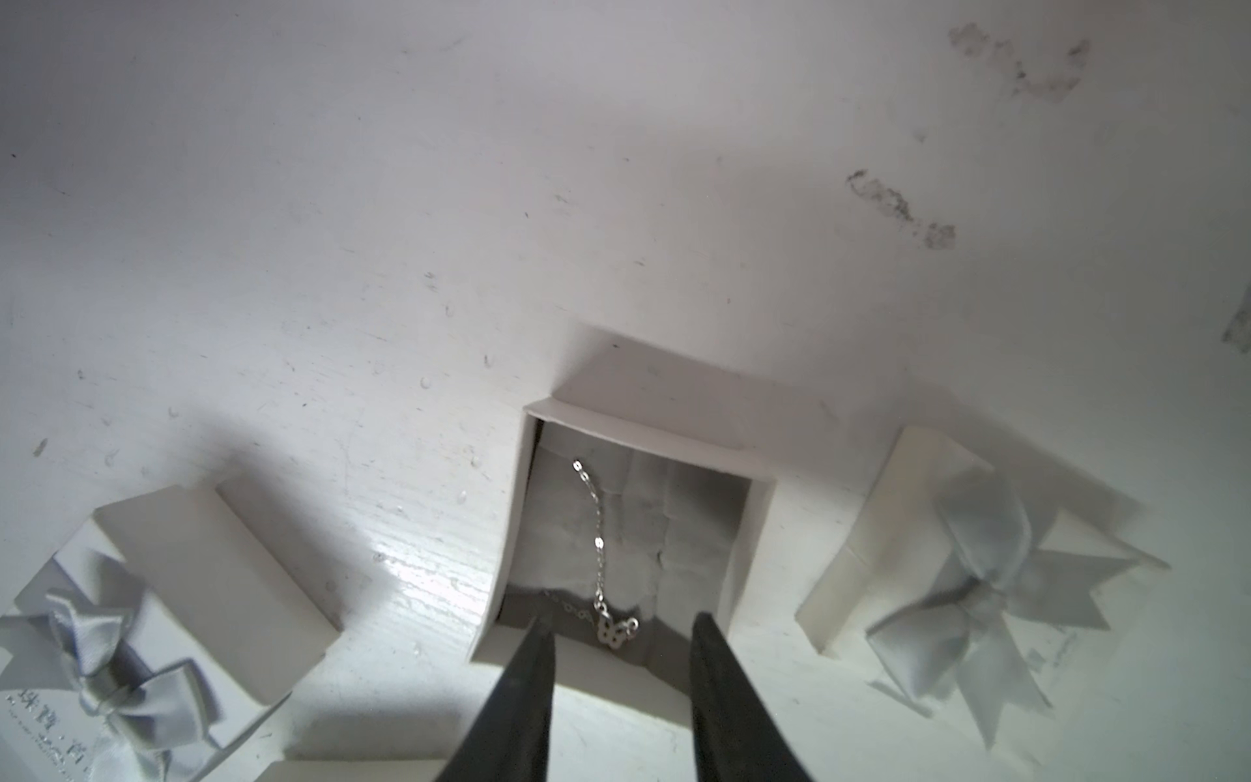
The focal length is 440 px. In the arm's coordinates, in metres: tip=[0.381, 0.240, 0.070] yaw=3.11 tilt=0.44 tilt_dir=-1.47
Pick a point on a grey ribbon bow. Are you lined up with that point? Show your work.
Grey ribbon bow: pixel (949, 637)
Where the gripper would land: (634, 547)
Offset right in the picture ≈ 0.089 m
Offset up in the picture ≈ -0.015 m
Picture right, in the arm's axes = (cos(yaw), sin(yaw)) = (cos(3.11), sin(3.11)) = (-1.000, 0.032)
Picture up, in the arm's axes = (-sin(yaw), cos(yaw)) = (-0.032, -1.000)
Move = offset right · picture right + offset up · picture up = 0.089 · (-1.000, 0.032) + (-0.015) · (-0.032, -1.000) = (-0.089, 0.018) m
New position = tip + move = (0.381, 0.240) + (-0.089, 0.018) = (0.292, 0.258) m
Distance to move = √((-0.089)² + 0.018²) = 0.091 m
Lined up (within 0.02 m)? 0.091 ≥ 0.02, so no
